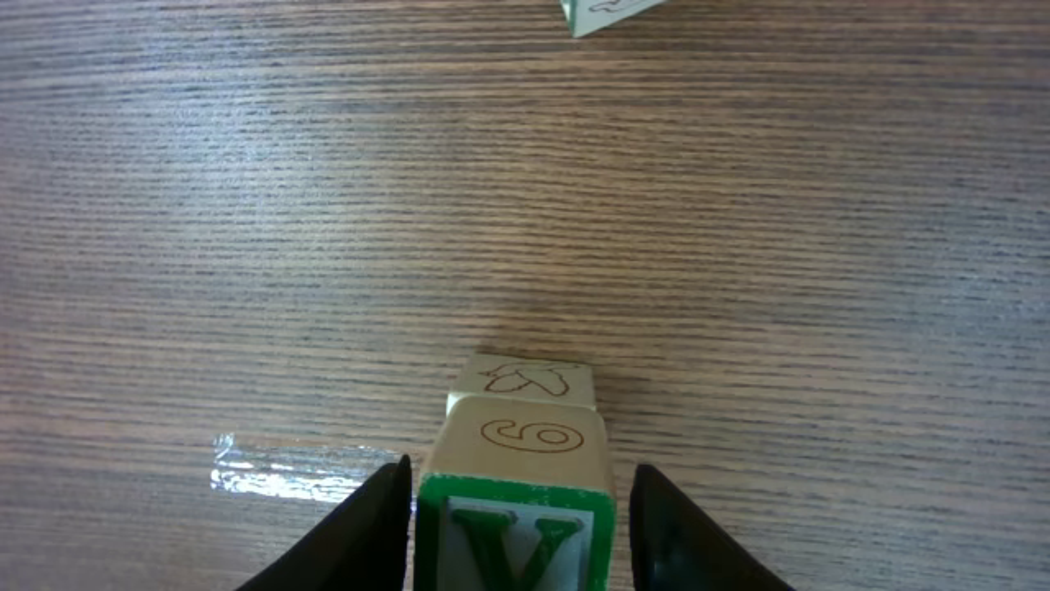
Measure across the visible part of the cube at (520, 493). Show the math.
Real size ≈ 2.9 cm
Endpoints: (419, 493), (614, 493)
Size in the image = 614 - 419 = 195 px
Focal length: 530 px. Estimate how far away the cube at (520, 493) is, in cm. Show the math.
Distance from the camera = focal length * real size / size in the image = 530 * 2.9 / 195 = 7.9 cm
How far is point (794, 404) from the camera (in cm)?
13.2
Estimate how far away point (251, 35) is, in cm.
12.9
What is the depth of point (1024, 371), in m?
0.126
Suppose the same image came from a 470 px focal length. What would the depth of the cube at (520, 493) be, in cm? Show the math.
Distance from the camera = focal length * real size / size in the image = 470 * 2.9 / 195 = 7.0 cm
